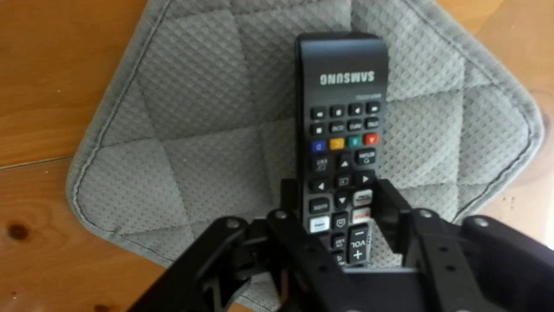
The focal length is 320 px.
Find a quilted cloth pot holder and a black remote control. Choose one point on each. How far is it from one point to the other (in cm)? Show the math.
Quilted cloth pot holder: at (183, 160), depth ≈ 17.8 cm
Black remote control: at (341, 59), depth ≈ 13.8 cm
Difference in the image plane ≈ 9.2 cm
Depth difference = 17.8 − 13.8 = 4.0 cm
Distance = √(difference in the image plane² + depth difference²) = √(9.2² + 4.0²) = 10.0 cm
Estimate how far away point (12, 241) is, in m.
0.205
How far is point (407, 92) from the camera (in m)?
0.165
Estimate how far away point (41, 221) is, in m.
0.200
